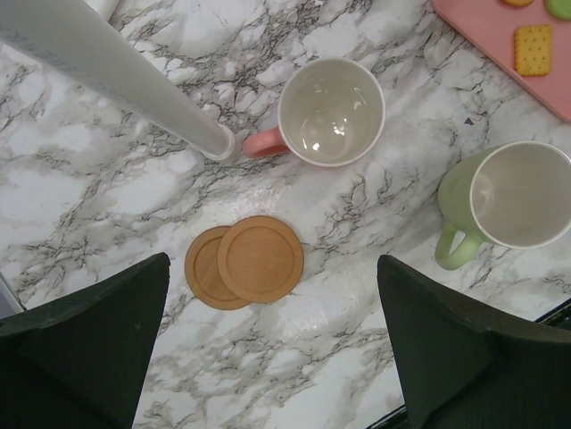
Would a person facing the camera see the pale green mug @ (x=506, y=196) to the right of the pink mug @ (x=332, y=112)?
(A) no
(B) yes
(A)
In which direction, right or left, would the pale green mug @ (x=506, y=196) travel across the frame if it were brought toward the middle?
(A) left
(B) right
(A)
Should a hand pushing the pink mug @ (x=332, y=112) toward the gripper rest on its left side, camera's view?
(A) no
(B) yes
(A)
